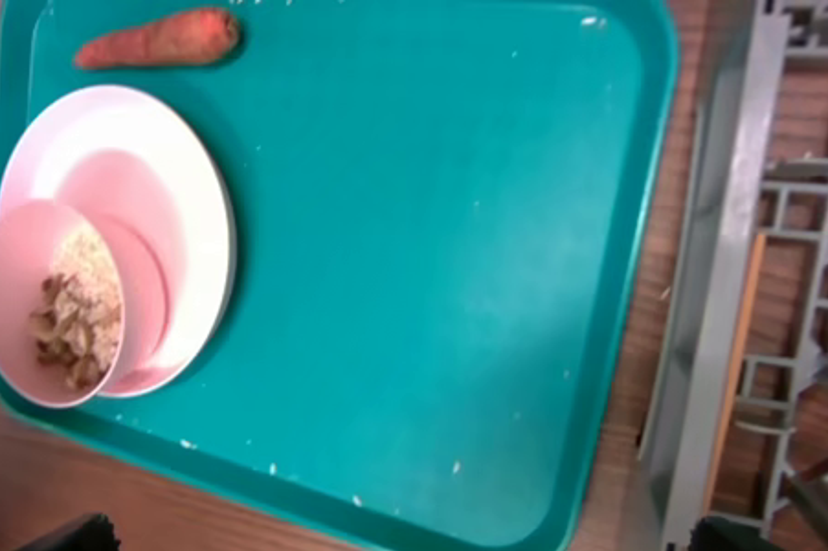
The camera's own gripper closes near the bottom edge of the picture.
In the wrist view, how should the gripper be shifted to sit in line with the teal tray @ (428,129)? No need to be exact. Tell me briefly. Just 13 millimeters to the right and 37 millimeters up.
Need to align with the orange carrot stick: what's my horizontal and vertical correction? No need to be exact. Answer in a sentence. Shift it 115 millimeters to the left and 81 millimeters up.
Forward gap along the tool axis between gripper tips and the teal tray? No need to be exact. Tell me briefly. 248 millimeters forward.
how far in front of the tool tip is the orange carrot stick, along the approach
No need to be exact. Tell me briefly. About 283 millimeters.
